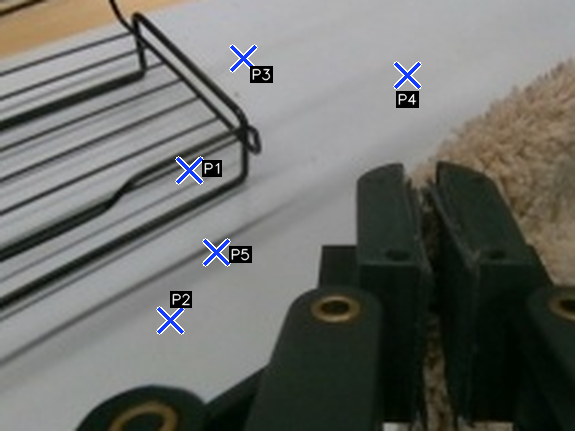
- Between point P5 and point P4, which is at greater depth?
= point P4
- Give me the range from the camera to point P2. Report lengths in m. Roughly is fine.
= 0.26
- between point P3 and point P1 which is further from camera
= point P3
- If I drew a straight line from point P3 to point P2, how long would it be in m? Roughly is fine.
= 0.19
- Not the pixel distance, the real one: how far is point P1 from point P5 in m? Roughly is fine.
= 0.06
